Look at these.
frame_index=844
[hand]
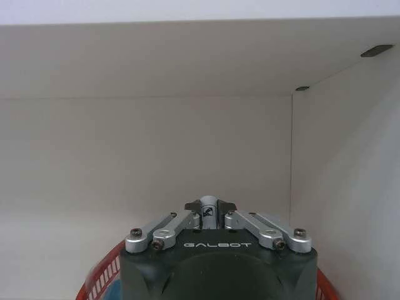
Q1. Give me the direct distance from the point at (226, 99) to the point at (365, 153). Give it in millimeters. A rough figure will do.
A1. roughly 186 millimetres

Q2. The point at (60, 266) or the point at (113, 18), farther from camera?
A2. the point at (60, 266)

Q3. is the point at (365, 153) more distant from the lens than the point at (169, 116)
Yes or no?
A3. no

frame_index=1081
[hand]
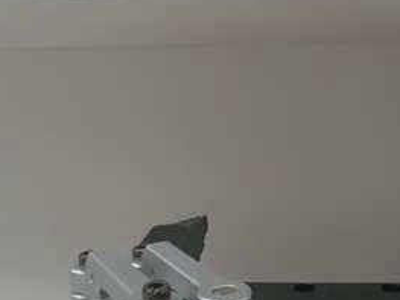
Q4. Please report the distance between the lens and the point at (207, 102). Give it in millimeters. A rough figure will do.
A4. roughly 457 millimetres

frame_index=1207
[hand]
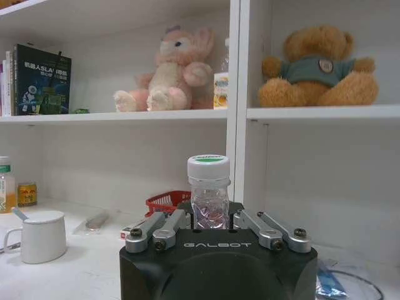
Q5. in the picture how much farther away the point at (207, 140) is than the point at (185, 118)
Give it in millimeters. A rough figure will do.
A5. roughly 231 millimetres

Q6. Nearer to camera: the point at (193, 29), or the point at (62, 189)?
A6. the point at (193, 29)

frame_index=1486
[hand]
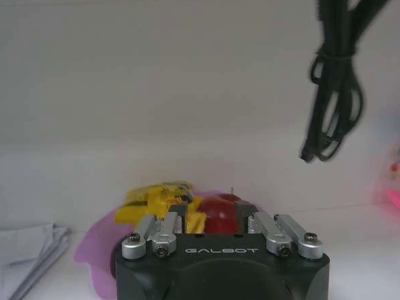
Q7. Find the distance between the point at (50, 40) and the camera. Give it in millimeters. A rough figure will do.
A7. roughly 351 millimetres

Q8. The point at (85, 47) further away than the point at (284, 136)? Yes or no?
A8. no

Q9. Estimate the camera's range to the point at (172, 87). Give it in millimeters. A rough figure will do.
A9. roughly 386 millimetres

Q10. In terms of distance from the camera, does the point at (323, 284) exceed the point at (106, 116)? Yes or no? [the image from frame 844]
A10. no

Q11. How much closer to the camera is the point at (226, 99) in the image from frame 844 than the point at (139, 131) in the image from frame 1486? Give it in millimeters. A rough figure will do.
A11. 75 millimetres

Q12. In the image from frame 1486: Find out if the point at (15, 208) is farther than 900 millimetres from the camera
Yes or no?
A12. no

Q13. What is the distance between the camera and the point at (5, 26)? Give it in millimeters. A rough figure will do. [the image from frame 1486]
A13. roughly 339 millimetres

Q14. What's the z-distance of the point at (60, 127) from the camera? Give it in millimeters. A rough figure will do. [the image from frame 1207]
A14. roughly 1048 millimetres

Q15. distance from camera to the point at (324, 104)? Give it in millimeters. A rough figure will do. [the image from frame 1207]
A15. roughly 470 millimetres

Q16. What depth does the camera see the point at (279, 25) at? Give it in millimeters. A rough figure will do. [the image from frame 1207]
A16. roughly 653 millimetres

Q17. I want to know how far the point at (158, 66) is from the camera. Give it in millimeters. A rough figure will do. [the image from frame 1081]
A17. roughly 464 millimetres

